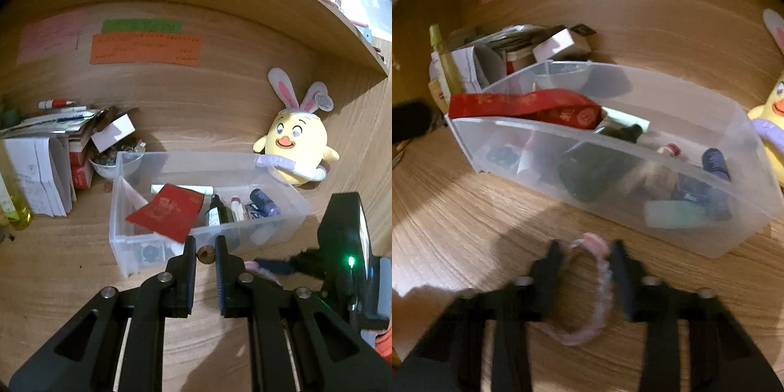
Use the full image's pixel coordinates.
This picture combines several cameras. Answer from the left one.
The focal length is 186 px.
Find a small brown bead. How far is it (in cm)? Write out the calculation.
Position in the image: (205, 255)
Edge pixels: (205, 244), (205, 264)
Span in pixels = 264 − 244 = 20 px
Physical span ≈ 1.4 cm
Depth = focal length × physical span ÷ span in pixels = 186 × 1.4 ÷ 20 = 13.0 cm
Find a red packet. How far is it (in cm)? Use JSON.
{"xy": [167, 215], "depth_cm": 17.7}
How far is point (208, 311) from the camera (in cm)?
17.9
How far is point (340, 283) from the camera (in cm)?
9.4
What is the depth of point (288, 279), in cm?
22.4
